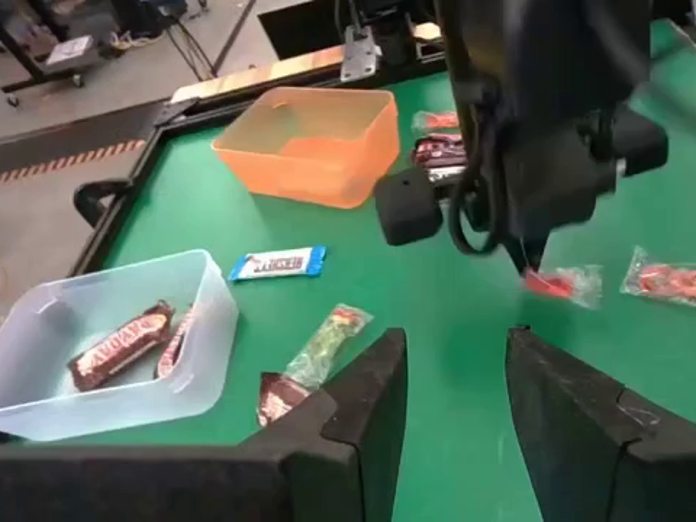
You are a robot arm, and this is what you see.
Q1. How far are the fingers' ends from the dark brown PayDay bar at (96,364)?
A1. approx. 40.6 centimeters

